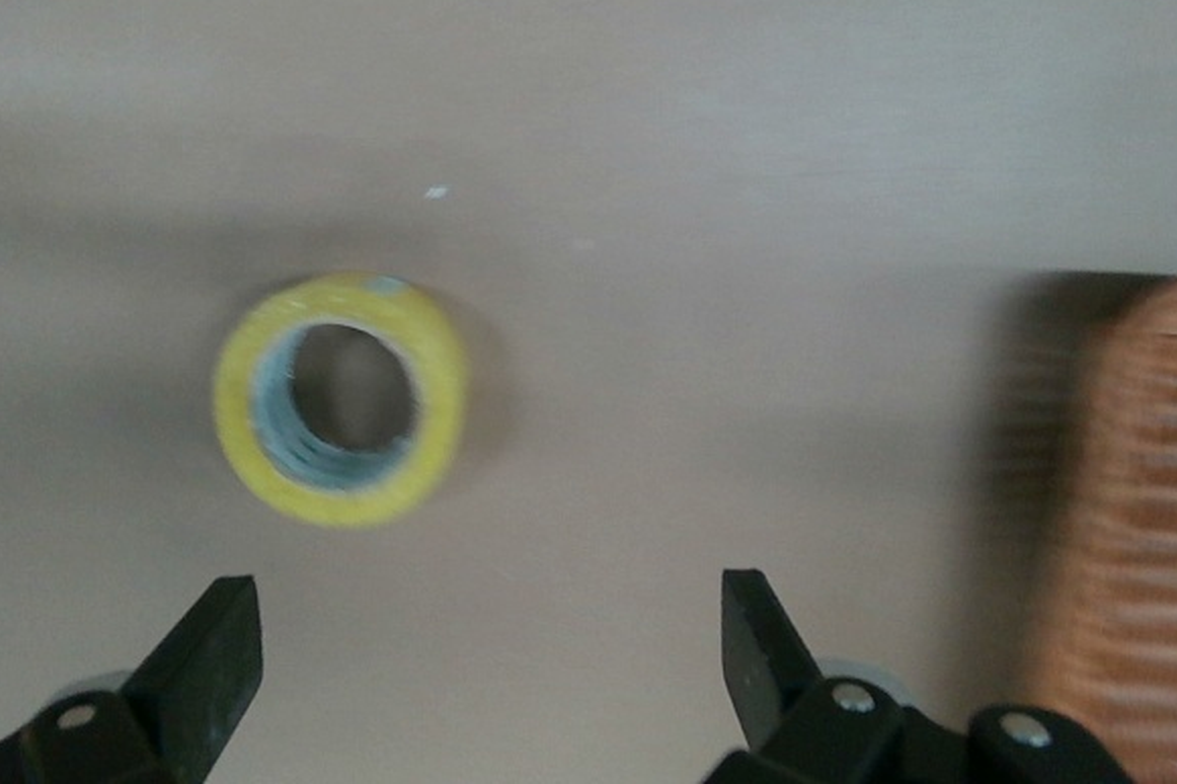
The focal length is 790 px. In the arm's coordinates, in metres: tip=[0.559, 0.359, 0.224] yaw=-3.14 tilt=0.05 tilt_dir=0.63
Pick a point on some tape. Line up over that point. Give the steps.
Tape: pixel (321, 481)
Where the gripper would land: (534, 359)
Offset right in the picture ≈ -0.097 m
Offset up in the picture ≈ -0.050 m
Picture right, in the arm's axes = (cos(yaw), sin(yaw)) = (cos(-3.14), sin(-3.14)) = (-1.000, -0.002)
Picture up, in the arm's axes = (-sin(yaw), cos(yaw)) = (0.002, -1.000)
Move = offset right × picture right + offset up × picture up = -0.097 × (-1.000, -0.002) + (-0.050) × (0.002, -1.000) = (0.097, 0.050) m
New position = tip + move = (0.559, 0.359) + (0.097, 0.050) = (0.656, 0.409) m
Length of the move = √(0.097² + 0.050²) = 0.109 m
Lined up before the move (within 0.02 m)? 0.109 ≥ 0.02, so no
